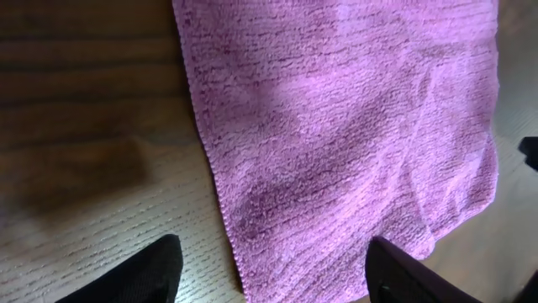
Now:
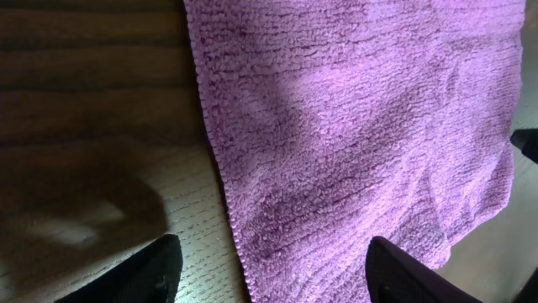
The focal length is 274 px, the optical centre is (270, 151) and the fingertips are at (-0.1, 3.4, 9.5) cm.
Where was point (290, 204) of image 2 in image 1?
[273, 194]
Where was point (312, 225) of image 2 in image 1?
[292, 212]
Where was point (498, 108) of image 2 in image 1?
[477, 109]
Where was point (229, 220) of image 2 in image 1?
[220, 206]
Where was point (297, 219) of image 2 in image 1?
[279, 206]
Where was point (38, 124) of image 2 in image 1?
[65, 127]
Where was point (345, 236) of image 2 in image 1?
[325, 223]
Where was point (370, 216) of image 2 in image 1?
[349, 206]
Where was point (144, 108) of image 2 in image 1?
[147, 114]
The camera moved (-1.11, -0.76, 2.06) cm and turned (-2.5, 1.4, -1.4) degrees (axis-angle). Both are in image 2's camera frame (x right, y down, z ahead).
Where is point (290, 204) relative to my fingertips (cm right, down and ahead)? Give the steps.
Match in image 1: (273, 194)
Lens distortion: small
Without the rotation = (273, 194) rotated by (2.5, -1.4, 1.4) degrees = (265, 182)
Disparity in x = 265 − 290 = -25 px
Pixels from centre = 265 − 270 = -5 px
Depth = (focal length × move right − pixels from centre × move ahead) / disparity = (274 × (-1.11) − (-5) × 2.06) / (-25) = (-304.14 − (-10.3)) / (-25) = -293.84 / (-25) = 11.8 cm
Right of the camera = (x − centre x) × depth / focal length = (290 − 270) × 11.8 / 274 = 0.9 cm
Down from the camera = (y − centre y) × depth / focal length = (204 − 151) × 11.8 / 274 = 2.3 cm
From the fingertips = (right, down, depth) − fingertips = (0.9, 2.3, 11.8) − (-0.1, 3.4, 9.5) = (1.0, -1.1, 2.3) cm
Is that point where the fingertips would close? no
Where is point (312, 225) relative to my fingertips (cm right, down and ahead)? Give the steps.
Match in image 1: (292, 212)
Lens distortion: small
Without the rotation = (292, 212) rotated by (2.5, -1.4, 1.4) degrees = (284, 200)
Disparity in x = 284 − 312 = -28 px
Pixels from centre = 284 − 270 = 14 px
Depth = (focal length × move right − pixels from centre × move ahead) / disparity = (274 × (-1.11) − 14 × 2.06) / (-28) = (-304.14 − 28.84) / (-28) = -332.98 / (-28) = 11.9 cm
Right of the camera = (x − centre x) × depth / focal length = (312 − 270) × 11.9 / 274 = 1.8 cm
Down from the camera = (y − centre y) × depth / focal length = (225 − 151) × 11.9 / 274 = 3.2 cm
From the fingertips = (right, down, depth) − fingertips = (1.8, 3.2, 11.9) − (-0.1, 3.4, 9.5) = (1.9, -0.2, 2.4) cm
Is that point where the fingertips would close? no
